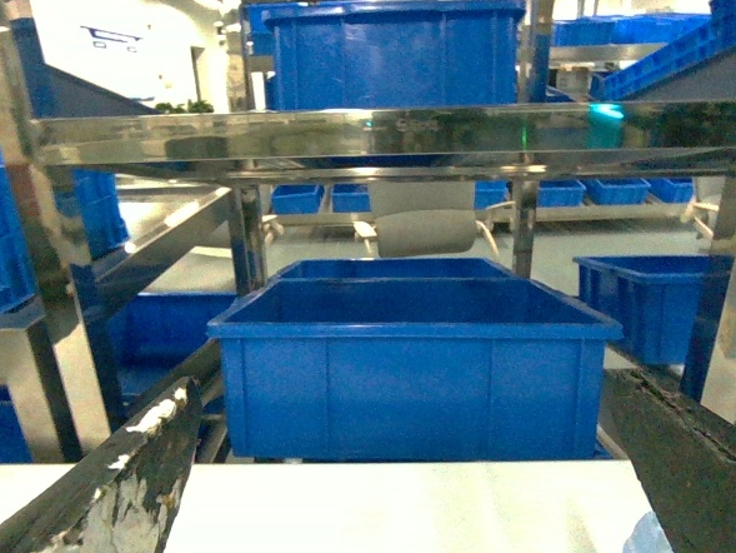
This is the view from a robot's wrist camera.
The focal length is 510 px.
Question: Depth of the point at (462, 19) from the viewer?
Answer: Roughly 65.8 cm from the viewpoint.

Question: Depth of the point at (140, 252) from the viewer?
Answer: Roughly 73.5 cm from the viewpoint.

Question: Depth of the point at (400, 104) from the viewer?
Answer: Roughly 68.9 cm from the viewpoint.

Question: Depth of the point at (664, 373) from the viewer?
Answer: Roughly 99.8 cm from the viewpoint.

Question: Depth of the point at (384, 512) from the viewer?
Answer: Roughly 46.5 cm from the viewpoint.

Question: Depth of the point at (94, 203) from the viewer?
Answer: Roughly 75.0 cm from the viewpoint.

